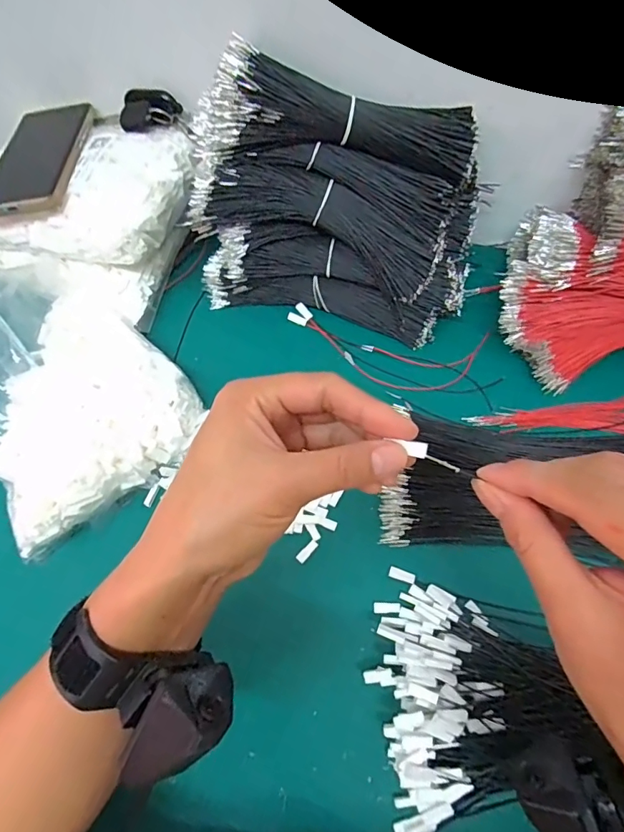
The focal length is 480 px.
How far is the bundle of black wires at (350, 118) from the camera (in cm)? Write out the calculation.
Edges: (234, 80), (472, 152)
Physical size ≈ 21.0 cm
Apparent size = √((472 − 234)² + (152 − 80)²) = 249 px
Distance from the camera = focal length × physical size / apparent size = 480 × 21.0 / 249 = 40.5 cm
